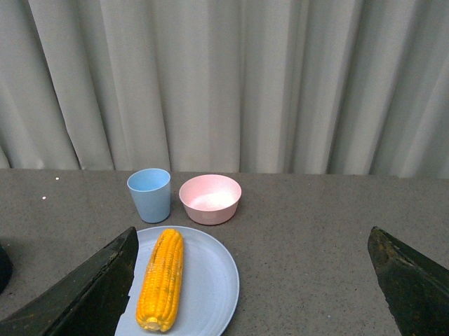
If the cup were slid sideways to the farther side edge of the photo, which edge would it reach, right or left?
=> Right.
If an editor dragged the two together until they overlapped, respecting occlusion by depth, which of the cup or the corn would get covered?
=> The cup.
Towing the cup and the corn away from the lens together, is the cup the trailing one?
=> No.
